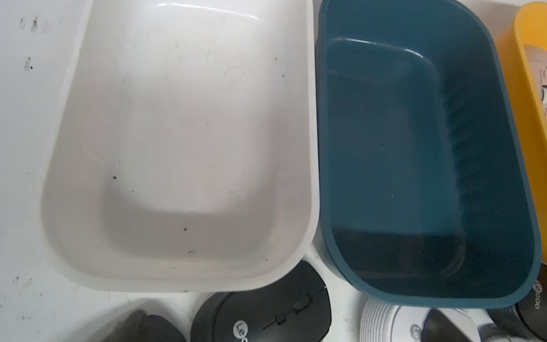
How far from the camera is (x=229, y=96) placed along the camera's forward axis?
283mm

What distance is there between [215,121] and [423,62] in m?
0.227

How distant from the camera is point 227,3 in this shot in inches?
11.54

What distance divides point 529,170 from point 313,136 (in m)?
0.202

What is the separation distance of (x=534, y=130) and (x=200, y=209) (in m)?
0.285

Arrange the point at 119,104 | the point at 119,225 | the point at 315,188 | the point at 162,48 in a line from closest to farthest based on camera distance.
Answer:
the point at 315,188 → the point at 119,225 → the point at 119,104 → the point at 162,48

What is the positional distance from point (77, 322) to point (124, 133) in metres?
0.126

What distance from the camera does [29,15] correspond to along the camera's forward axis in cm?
27.3

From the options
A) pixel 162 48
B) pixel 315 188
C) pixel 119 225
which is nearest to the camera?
pixel 315 188

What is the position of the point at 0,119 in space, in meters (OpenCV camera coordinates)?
(-0.207, -0.037, 0.247)

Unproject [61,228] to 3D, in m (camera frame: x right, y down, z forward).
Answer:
(-0.122, 0.030, 0.192)

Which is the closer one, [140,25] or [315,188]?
[315,188]

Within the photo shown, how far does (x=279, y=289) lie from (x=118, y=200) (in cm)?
13.3

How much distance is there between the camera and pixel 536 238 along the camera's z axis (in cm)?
22.6

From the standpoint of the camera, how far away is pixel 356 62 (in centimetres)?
31.5

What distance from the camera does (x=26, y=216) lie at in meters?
0.234

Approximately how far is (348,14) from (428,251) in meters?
0.212

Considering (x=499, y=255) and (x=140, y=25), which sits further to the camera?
(x=140, y=25)

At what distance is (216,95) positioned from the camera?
0.281 metres

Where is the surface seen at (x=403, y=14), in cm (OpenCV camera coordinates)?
(12.6, -14.2, 29.5)

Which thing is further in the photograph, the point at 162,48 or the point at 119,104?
the point at 162,48

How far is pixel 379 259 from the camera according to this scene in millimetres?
267

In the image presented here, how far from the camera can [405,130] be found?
0.306 meters
